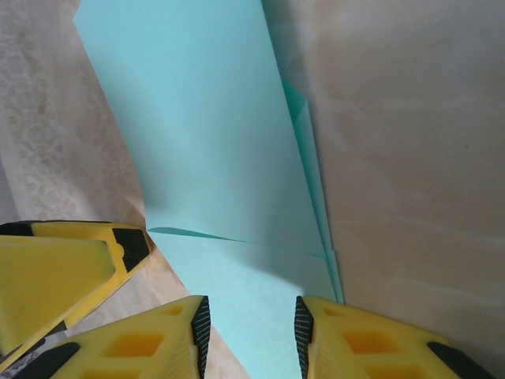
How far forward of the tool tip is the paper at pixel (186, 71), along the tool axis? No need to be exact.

about 4cm

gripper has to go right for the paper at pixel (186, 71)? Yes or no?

no

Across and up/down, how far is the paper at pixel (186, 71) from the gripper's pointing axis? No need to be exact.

left by 2cm / up by 6cm

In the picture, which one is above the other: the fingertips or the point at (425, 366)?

the fingertips

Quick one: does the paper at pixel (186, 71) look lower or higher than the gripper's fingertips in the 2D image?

higher

